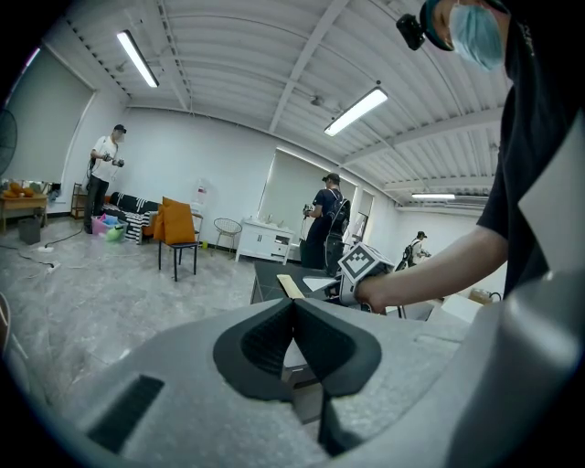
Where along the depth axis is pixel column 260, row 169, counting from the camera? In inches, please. 114.2 inches
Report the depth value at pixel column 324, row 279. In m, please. 0.644 metres
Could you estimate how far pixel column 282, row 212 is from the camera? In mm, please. 3174 millimetres
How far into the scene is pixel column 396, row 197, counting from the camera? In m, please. 4.044 metres
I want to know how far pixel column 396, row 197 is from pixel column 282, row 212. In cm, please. 397.4 centimetres
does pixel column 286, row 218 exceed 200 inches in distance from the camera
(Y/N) N
